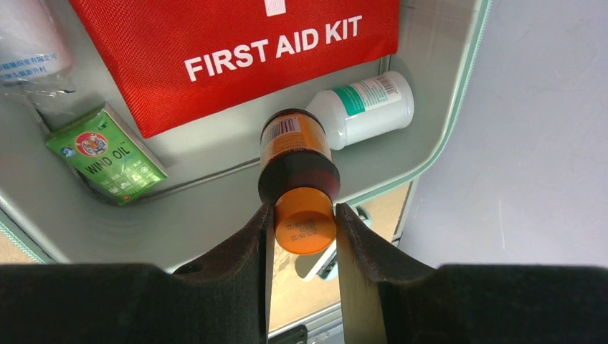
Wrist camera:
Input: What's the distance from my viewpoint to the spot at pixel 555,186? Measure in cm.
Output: 29.5 centimetres
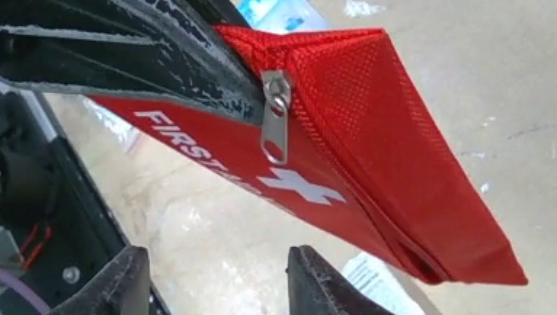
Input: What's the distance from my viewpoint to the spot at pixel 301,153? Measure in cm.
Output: 16.5 centimetres
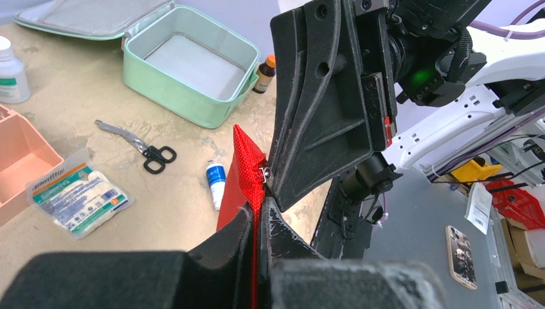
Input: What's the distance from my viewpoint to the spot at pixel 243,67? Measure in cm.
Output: 72.0 centimetres
